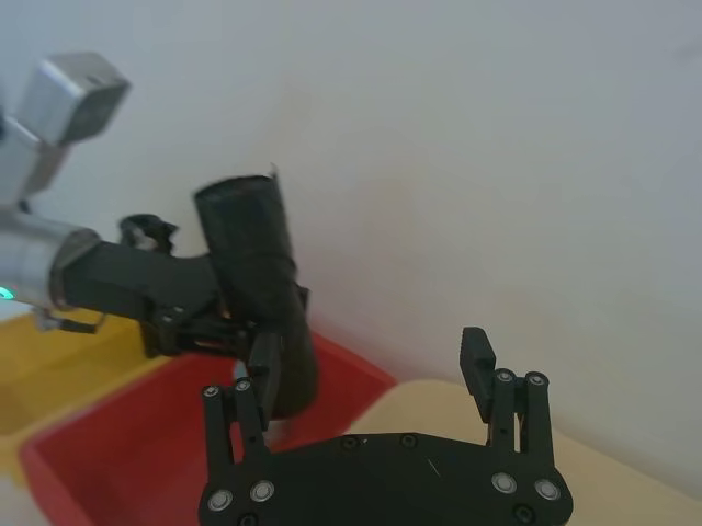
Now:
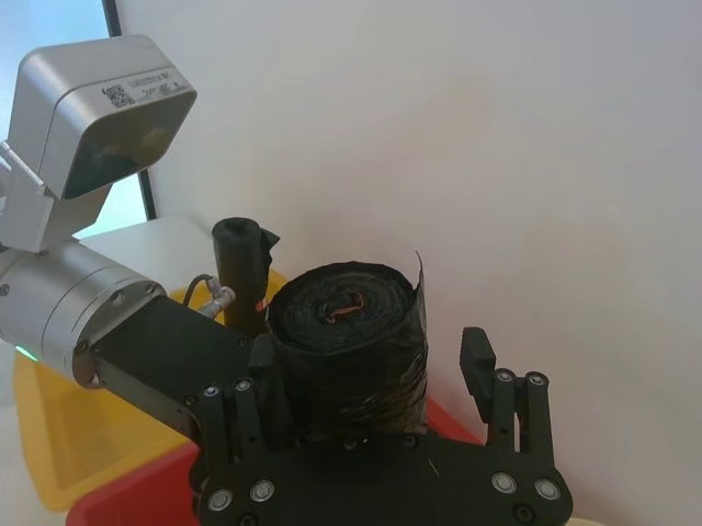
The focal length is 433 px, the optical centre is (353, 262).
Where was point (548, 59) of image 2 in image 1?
[358, 75]
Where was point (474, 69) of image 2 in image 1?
[314, 84]
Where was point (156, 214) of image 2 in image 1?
hidden
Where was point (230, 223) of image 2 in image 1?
[134, 218]
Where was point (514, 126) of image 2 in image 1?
[345, 120]
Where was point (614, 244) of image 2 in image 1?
[414, 189]
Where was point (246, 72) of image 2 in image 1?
[131, 99]
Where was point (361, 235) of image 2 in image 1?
hidden
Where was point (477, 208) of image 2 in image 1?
[330, 182]
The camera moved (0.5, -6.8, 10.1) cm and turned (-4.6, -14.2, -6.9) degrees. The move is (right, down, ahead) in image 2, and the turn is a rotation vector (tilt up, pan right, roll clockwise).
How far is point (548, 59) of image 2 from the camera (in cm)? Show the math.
Same point in image 1: (358, 75)
Lens distortion: small
Corrected for the turn = (358, 75) rotated by (4.6, 14.2, 6.9) degrees = (497, 32)
Parallax in x = 497 − 548 = -51 px
Pixels from centre = 497 − 353 = 144 px
Depth = (focal length × move right − pixels from centre × move ahead) / parallax = (433 × 0.5 − 144 × 10.1) / (-51) = (216.5 − 1454.4) / (-51) = -1237.9 / (-51) = 24.3 cm
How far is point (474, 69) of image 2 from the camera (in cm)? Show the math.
Same point in image 1: (314, 84)
Lens distortion: small
Corrected for the turn = (314, 84) rotated by (4.6, 14.2, 6.9) degrees = (448, 42)
Parallax in y = 42 − 69 = -27 px
Pixels from centre = 42 − 262 = -220 px
Depth = (focal length × move down − pixels from centre × move ahead) / parallax = (433 × (-6.8) − (-220) × 10.1) / (-27) = (-2944.4 − (-2222)) / (-27) = -722.4 / (-27) = 26.8 cm
